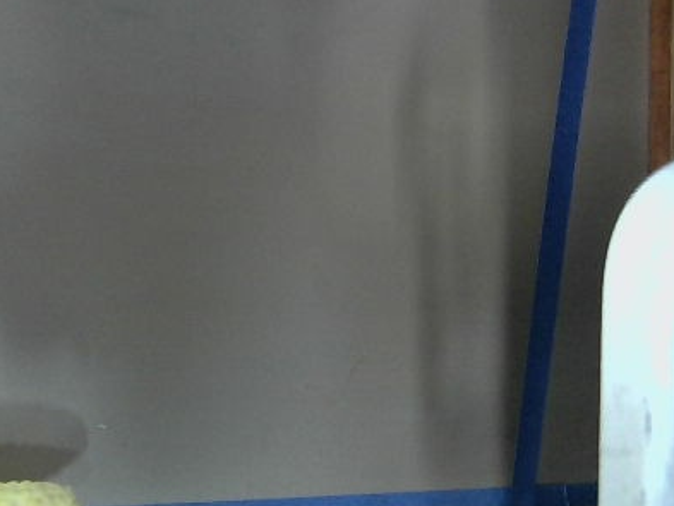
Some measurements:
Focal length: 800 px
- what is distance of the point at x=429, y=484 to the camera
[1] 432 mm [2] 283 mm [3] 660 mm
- 2
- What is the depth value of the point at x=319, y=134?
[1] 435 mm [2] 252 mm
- 2
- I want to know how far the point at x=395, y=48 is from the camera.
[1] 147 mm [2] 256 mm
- 2
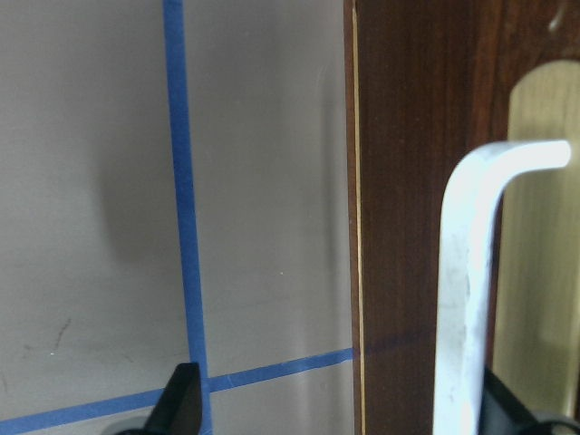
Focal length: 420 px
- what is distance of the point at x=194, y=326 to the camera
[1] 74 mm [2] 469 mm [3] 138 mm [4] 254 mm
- 4
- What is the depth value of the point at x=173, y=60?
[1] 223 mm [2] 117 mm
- 1
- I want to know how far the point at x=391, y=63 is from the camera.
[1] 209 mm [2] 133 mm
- 1
